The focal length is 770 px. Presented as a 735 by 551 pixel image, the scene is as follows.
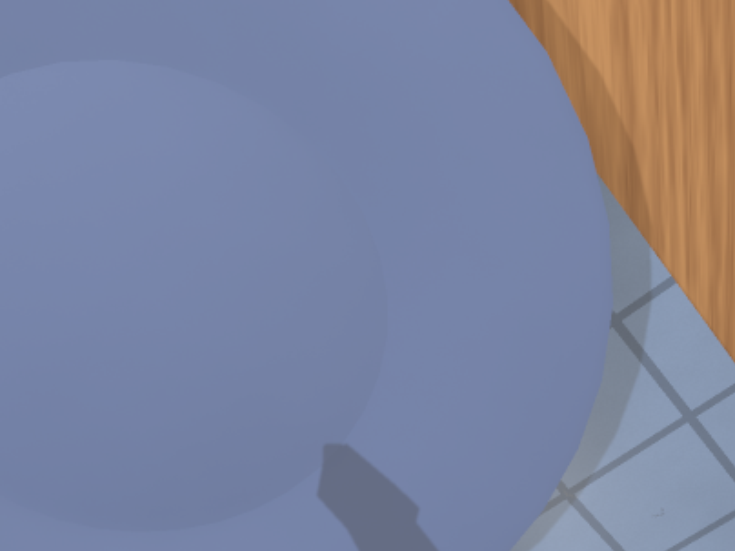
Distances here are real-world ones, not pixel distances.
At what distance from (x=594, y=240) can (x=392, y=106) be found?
5.6 cm

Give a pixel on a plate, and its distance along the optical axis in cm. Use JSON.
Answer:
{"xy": [144, 282], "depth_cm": 19.5}

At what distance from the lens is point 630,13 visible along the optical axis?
188 millimetres

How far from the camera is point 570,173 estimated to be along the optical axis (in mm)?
176

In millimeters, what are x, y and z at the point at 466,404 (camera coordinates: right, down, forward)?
(27, 35, 211)

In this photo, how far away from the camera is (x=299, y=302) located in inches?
7.97

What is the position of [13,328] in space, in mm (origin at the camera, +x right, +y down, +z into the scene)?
(-94, 14, 196)

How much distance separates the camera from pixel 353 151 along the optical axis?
185mm

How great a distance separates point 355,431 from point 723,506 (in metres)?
0.122

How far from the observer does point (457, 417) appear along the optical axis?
21.3cm

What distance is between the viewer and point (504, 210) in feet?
0.607

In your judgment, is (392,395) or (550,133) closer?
(550,133)

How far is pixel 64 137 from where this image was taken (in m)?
0.178

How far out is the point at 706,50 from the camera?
0.634 ft

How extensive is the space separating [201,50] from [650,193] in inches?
4.72

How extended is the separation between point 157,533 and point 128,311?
0.076 meters
